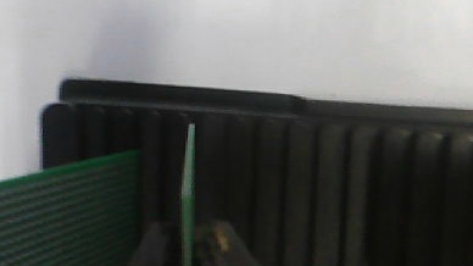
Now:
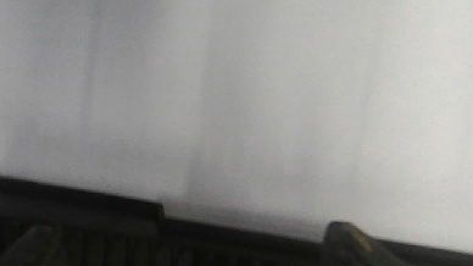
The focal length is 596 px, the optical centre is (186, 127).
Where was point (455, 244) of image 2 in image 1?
out of view
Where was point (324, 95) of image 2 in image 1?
out of view
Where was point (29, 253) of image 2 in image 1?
on the gripper
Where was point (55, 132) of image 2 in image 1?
[155, 19]
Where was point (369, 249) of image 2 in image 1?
on the gripper
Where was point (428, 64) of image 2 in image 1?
out of view
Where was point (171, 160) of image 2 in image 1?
[306, 38]
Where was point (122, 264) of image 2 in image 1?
[269, 151]
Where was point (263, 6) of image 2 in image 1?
out of view
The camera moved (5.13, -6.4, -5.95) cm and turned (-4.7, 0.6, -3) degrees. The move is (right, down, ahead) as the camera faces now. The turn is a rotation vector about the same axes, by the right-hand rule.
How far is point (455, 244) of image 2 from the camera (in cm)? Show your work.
In image 1: out of view, so can't triangulate
Depth by eye ≈ 25.9 cm
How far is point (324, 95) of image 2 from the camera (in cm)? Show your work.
In image 1: out of view, so can't triangulate
Depth by eye ≈ 26.4 cm
